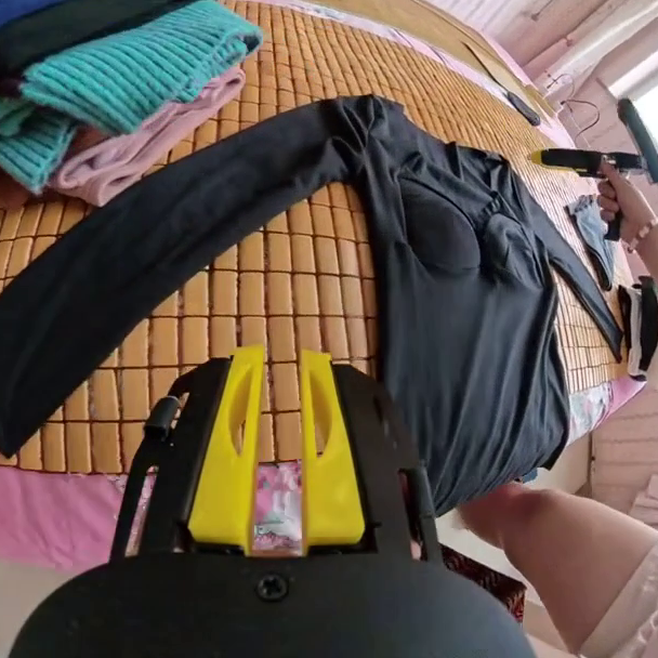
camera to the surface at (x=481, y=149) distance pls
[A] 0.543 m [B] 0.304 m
[A]
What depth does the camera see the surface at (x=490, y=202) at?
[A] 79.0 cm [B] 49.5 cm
[B]
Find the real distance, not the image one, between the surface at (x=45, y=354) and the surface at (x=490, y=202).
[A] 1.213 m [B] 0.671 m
[B]
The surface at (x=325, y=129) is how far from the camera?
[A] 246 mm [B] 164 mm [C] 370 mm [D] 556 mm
[C]
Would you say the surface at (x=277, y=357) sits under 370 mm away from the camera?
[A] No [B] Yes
[B]
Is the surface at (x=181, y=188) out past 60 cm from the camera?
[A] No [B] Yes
[A]
